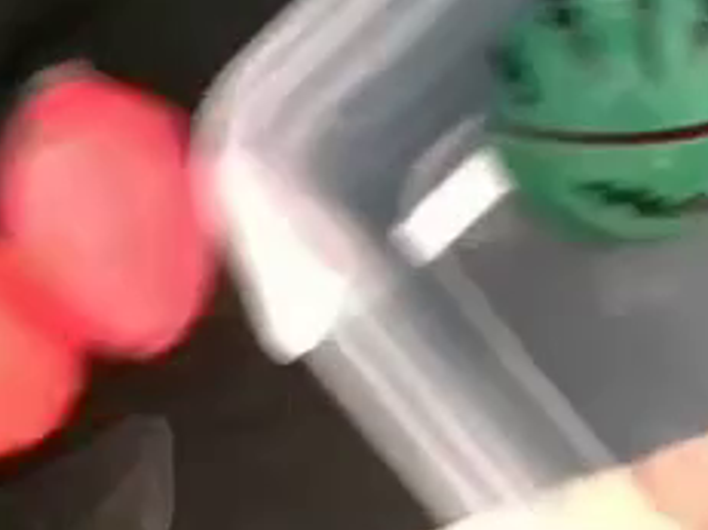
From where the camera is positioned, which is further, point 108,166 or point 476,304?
point 476,304

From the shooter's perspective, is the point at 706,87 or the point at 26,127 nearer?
the point at 706,87

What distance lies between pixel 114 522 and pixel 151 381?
0.594ft

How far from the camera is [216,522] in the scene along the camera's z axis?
10.48 inches

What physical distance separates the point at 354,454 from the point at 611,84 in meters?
0.120

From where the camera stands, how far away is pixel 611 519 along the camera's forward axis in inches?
10.06

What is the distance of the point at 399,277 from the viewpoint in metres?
0.262

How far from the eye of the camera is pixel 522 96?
0.667 ft

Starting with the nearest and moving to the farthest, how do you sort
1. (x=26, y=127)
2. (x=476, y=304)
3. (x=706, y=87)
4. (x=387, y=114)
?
(x=706, y=87) < (x=387, y=114) < (x=26, y=127) < (x=476, y=304)

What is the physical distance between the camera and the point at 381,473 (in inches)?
10.26

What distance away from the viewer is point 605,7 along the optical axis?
0.195 meters

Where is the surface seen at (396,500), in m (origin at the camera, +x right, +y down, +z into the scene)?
(0.011, 0.062, 0.260)

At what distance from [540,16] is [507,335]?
0.287ft

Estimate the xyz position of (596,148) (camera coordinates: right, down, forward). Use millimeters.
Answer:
(48, -23, 196)

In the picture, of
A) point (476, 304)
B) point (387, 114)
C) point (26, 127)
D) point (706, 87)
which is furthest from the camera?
point (476, 304)

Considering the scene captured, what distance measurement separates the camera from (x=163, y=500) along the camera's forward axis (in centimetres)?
10.3

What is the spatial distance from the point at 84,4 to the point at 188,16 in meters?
0.027

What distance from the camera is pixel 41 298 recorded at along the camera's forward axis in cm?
23.7

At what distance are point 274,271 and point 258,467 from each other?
98 millimetres

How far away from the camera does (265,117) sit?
0.181m

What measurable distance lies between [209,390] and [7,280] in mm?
60

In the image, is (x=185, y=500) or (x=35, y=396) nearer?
(x=35, y=396)

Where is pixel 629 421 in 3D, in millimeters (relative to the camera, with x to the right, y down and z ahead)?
(71, 40, 253)
